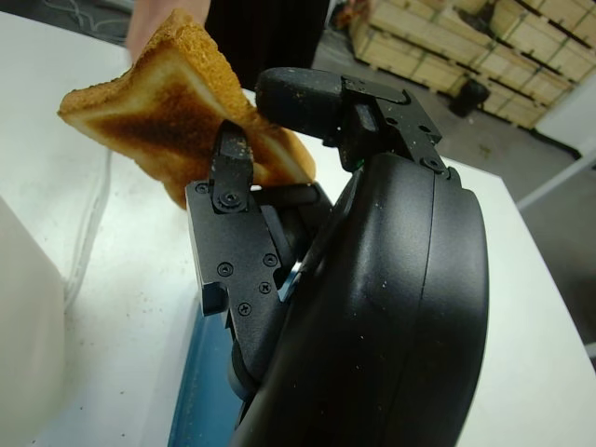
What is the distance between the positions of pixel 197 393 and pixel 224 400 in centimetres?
2.0

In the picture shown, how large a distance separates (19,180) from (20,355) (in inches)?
7.28

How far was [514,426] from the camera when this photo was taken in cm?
28.0

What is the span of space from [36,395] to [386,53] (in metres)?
3.066

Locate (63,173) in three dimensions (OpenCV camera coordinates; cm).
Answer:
(-21.0, -4.2, 26.0)

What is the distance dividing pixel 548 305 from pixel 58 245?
1.967 ft

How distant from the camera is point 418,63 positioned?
2582 millimetres

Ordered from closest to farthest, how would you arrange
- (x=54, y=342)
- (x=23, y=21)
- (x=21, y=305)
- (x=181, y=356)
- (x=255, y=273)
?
(x=255, y=273), (x=21, y=305), (x=54, y=342), (x=181, y=356), (x=23, y=21)

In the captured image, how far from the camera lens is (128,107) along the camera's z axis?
11.2 cm

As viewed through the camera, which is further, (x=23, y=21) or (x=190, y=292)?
(x=23, y=21)

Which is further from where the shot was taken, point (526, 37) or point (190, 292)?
point (526, 37)

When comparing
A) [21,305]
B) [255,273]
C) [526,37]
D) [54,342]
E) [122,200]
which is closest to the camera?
[255,273]

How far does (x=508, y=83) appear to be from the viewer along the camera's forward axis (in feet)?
8.599

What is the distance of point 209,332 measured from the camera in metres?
0.223

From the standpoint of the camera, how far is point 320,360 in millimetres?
52

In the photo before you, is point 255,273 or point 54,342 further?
point 54,342

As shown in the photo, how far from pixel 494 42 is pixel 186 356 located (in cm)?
329.0

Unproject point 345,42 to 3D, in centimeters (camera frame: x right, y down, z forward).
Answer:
(56.7, -175.1, 276.6)

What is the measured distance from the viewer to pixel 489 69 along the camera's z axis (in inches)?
100.19

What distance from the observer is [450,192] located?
74 millimetres

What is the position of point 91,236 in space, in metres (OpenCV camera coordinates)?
(-0.168, 0.015, 0.238)

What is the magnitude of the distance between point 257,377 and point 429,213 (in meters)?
0.055

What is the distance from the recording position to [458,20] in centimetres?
229.9
